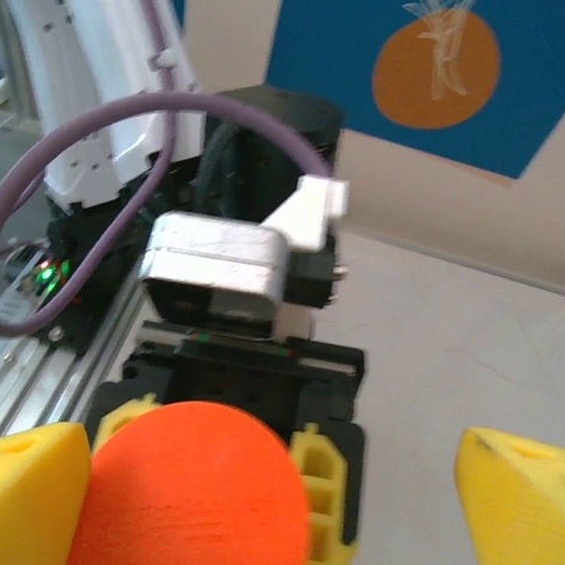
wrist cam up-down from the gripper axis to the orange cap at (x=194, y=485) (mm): 7 down
